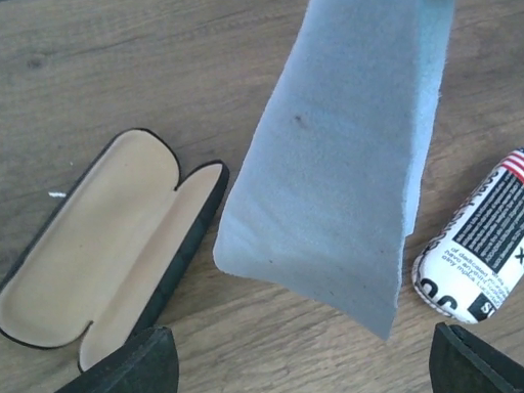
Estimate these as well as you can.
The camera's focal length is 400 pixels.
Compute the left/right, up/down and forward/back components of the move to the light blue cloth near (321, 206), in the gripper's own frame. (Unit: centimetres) 0.4 centimetres to the right, then 3.5 centimetres up, then 0.6 centimetres forward
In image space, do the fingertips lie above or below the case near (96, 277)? Below
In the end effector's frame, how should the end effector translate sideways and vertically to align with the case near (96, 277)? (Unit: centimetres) 14.4 centimetres to the left, then 9.2 centimetres down
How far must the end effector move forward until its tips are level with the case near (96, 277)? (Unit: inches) Approx. 6.3 inches
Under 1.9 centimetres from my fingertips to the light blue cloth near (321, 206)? No
